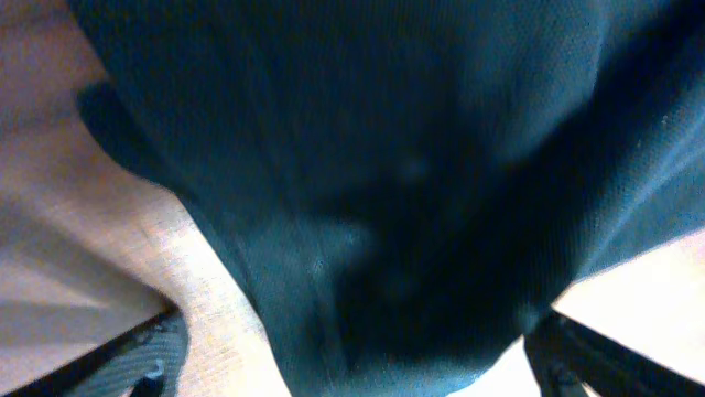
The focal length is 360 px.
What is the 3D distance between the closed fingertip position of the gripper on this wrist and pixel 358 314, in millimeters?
12

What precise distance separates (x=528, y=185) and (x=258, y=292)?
0.080 meters

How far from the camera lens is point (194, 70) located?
68mm

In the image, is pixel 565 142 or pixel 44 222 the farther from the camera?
pixel 565 142

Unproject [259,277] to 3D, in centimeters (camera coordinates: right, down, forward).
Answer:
(-2.5, 2.0, 9.2)

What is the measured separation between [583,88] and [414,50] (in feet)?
0.168

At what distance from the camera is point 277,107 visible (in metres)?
0.076

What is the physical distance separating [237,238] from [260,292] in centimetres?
1.8

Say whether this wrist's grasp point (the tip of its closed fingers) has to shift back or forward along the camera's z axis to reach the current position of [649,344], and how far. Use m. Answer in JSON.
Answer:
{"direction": "forward", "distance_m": 0.117}

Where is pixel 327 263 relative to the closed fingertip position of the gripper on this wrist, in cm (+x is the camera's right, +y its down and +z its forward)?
(-0.7, -1.6, 0.2)

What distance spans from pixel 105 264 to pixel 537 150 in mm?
113

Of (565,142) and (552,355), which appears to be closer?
(552,355)

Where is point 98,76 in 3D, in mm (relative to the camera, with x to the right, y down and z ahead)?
(-47, -22, 64)

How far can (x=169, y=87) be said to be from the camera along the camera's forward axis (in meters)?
0.067

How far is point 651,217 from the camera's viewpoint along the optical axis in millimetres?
131

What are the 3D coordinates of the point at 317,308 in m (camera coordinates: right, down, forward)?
(-0.011, 0.031, 0.102)

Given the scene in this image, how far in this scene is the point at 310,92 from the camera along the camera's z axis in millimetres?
76

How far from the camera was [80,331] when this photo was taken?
8.7 centimetres

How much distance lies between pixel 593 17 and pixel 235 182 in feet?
0.311

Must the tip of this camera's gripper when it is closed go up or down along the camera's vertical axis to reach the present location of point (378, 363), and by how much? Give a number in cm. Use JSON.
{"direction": "down", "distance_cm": 1.8}

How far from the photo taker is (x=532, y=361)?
0.090 m

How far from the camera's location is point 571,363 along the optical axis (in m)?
0.073

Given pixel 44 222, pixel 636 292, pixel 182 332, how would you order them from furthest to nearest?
pixel 636 292, pixel 182 332, pixel 44 222

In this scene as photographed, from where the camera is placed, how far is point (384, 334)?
0.361 feet

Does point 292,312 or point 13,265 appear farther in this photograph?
point 292,312

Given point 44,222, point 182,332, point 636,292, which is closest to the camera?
point 44,222

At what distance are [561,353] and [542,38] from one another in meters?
0.072
